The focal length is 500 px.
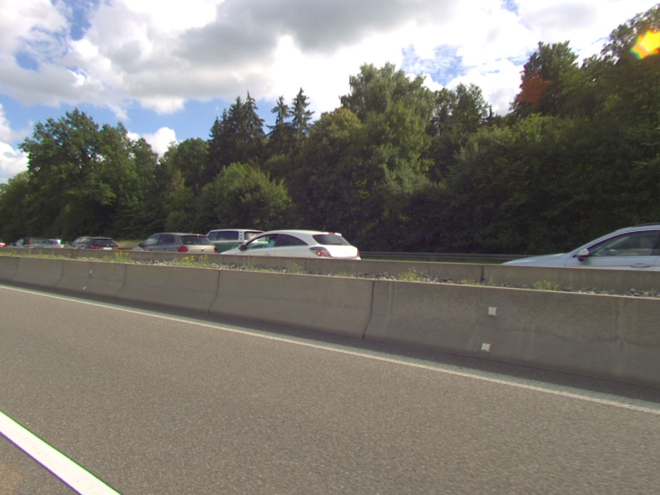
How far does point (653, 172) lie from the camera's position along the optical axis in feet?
92.0

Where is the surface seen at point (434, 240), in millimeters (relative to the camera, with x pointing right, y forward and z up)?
(7949, 38111, 553)

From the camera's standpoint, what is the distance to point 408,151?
4177 cm

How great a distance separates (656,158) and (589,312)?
2736 cm

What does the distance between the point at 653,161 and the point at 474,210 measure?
35.2ft

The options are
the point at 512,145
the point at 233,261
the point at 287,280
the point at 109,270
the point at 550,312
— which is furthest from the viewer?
the point at 512,145

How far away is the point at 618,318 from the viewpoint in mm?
5146

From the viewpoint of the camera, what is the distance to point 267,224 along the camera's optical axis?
162ft

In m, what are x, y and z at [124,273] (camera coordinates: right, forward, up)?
(-4.78, 11.43, -0.58)

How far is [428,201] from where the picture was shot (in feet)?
128

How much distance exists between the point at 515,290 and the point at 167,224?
71.6 m

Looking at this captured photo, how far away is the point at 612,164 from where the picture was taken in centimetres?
3026

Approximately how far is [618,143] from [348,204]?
2026 centimetres

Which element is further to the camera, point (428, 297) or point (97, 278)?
point (97, 278)

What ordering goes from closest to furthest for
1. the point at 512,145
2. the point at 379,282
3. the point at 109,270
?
the point at 379,282, the point at 109,270, the point at 512,145

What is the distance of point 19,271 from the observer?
1573 cm

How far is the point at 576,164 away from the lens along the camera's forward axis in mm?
31847

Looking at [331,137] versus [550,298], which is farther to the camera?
[331,137]

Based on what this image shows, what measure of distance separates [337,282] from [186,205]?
71881mm

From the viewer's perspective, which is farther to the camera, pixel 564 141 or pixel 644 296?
pixel 564 141

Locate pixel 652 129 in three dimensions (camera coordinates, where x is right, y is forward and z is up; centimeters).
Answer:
(1766, 2755, 633)

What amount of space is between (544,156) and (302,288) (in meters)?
28.3

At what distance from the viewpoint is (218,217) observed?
2600 inches
